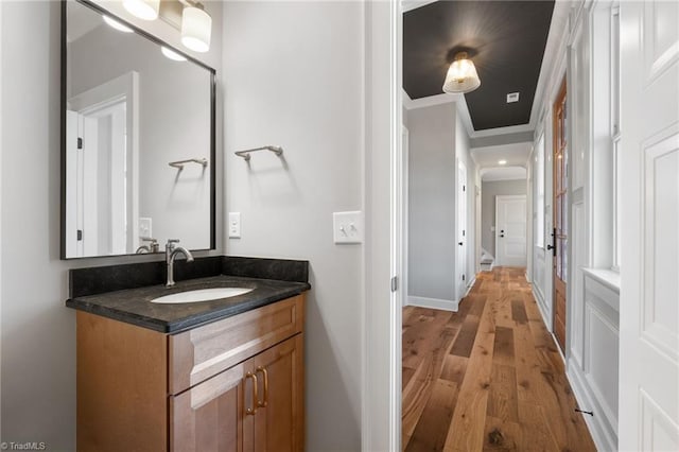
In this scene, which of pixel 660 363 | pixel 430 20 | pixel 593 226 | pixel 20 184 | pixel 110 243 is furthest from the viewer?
pixel 430 20

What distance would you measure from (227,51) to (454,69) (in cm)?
199

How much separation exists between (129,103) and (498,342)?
10.5 feet

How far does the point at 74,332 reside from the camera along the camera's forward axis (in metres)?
1.05

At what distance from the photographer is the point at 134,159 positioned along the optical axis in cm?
126

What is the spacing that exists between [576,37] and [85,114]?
2745 millimetres

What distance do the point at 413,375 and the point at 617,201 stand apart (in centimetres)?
163

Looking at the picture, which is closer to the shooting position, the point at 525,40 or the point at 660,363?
the point at 660,363

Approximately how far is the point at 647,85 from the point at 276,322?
126 centimetres

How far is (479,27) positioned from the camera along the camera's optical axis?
236cm

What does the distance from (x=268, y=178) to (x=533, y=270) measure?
200 inches

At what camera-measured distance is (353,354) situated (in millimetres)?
1209

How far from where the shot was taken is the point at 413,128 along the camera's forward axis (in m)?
3.99

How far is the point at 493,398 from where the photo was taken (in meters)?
1.85

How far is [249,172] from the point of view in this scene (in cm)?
147

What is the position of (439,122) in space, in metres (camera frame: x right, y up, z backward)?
(1.28, 1.32, -3.81)

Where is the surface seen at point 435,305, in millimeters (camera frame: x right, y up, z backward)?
(1228, -1011, -3828)

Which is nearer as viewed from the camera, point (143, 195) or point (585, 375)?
point (143, 195)

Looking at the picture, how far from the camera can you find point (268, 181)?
4.65ft

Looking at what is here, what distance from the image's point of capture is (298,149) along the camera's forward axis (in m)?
1.33

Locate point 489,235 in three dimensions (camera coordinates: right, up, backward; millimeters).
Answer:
(4559, -274, -9086)

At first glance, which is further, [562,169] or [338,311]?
[562,169]

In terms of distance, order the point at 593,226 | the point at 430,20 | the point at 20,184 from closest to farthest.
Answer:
the point at 20,184 < the point at 593,226 < the point at 430,20
